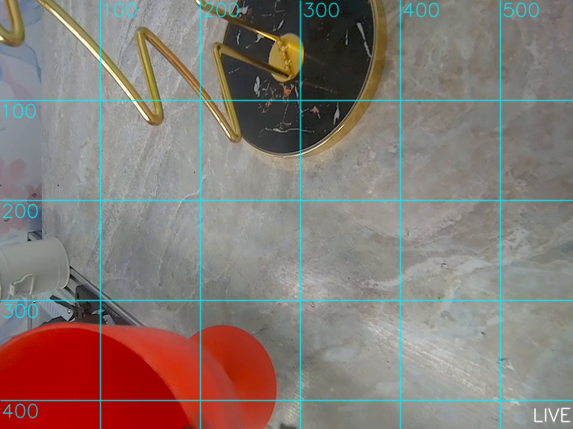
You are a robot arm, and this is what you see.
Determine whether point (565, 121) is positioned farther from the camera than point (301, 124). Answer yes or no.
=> no
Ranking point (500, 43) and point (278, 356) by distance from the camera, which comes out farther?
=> My answer is point (278, 356).
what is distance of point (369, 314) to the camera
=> About 32.4 cm from the camera.
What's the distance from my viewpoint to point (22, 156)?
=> Point (22, 156) sits about 63.8 cm away.
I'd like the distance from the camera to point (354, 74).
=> I'd estimate 29.3 cm.
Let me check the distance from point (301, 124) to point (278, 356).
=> Straight line: 22.4 cm.
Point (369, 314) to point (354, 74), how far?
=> The distance is about 18.6 cm.
